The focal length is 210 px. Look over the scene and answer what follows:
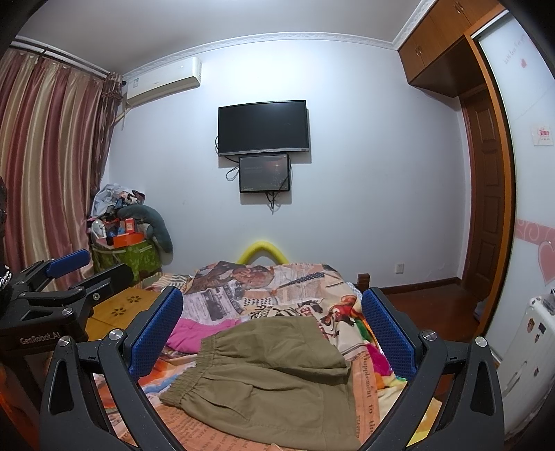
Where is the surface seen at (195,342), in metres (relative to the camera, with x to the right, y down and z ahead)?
(-0.247, 0.365, 0.598)

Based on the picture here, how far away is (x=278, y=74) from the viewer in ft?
5.031

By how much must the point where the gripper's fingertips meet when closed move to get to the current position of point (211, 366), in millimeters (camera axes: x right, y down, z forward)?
(-151, 301, 312)

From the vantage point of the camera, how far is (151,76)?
1.469 m

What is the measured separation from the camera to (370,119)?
1.542 metres

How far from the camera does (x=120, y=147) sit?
69.96 inches

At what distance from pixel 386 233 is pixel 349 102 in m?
1.206

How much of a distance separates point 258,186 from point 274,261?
64.3cm

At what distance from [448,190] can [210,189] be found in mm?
2309

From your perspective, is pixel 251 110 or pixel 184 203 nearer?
pixel 251 110

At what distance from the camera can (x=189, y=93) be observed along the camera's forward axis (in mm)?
1630

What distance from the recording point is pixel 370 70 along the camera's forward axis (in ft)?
4.713

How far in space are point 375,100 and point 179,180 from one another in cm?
193.2

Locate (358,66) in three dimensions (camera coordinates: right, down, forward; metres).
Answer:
(0.811, -1.531, 1.443)

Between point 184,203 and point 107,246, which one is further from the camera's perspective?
point 184,203

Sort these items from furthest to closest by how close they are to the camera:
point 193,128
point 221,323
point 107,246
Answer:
point 193,128
point 107,246
point 221,323

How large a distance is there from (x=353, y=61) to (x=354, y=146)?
91.0cm

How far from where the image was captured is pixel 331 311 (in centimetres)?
68.2

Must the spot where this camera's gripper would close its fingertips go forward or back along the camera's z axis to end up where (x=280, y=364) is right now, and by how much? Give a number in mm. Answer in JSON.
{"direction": "forward", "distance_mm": 323}

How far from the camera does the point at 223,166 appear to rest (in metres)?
1.730

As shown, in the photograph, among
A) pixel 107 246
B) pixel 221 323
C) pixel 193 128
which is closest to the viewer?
pixel 221 323

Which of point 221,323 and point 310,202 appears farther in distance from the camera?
point 310,202

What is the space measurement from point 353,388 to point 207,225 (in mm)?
1691

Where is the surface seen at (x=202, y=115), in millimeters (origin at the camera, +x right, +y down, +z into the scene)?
(-617, -1035, 1661)

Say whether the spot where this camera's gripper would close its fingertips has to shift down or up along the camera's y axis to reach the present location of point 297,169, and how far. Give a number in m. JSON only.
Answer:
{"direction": "up", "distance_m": 0.530}

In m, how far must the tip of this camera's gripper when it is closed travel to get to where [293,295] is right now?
0.773

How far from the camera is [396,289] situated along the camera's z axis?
69.97 inches
